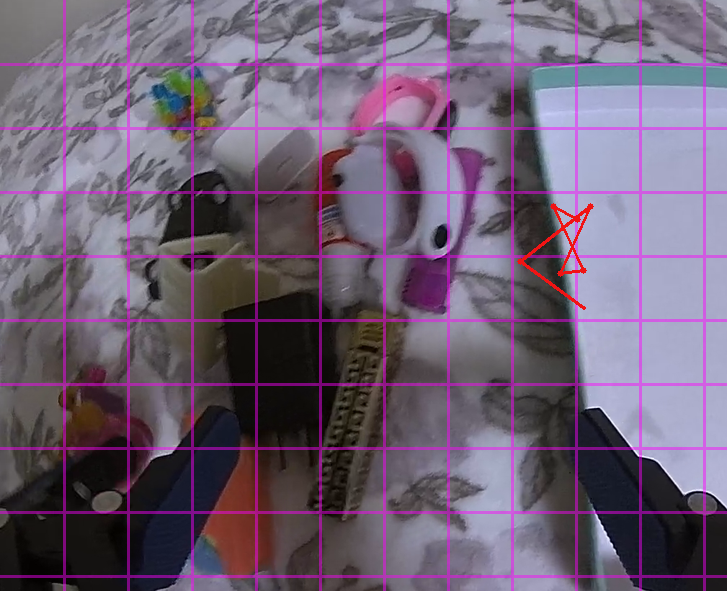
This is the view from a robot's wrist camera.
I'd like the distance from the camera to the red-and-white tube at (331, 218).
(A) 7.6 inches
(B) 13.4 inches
A
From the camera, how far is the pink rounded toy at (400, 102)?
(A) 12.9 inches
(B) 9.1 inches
B
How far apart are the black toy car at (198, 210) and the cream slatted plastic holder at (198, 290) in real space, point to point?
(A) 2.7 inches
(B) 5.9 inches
A
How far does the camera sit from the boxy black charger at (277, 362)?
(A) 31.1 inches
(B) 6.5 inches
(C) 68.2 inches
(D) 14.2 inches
B
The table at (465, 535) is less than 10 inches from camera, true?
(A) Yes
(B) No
A
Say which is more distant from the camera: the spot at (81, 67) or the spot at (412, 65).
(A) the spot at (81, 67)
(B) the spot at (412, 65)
A
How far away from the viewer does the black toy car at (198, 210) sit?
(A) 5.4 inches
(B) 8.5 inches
B
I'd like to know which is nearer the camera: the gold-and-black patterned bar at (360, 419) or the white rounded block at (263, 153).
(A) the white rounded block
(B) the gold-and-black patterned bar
B
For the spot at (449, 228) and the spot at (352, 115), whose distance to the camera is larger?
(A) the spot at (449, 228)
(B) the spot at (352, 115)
B
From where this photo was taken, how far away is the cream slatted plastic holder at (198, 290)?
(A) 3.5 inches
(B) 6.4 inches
B
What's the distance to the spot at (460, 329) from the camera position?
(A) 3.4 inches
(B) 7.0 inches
B
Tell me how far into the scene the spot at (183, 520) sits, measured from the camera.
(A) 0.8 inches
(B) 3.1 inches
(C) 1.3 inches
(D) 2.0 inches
B
